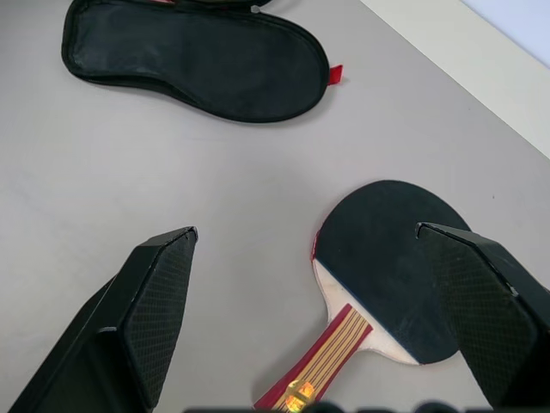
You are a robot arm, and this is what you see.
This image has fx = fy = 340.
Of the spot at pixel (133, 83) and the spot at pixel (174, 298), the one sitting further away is the spot at pixel (133, 83).
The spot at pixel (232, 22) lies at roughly 371 millimetres from the camera.
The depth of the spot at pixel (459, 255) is 84 millimetres.
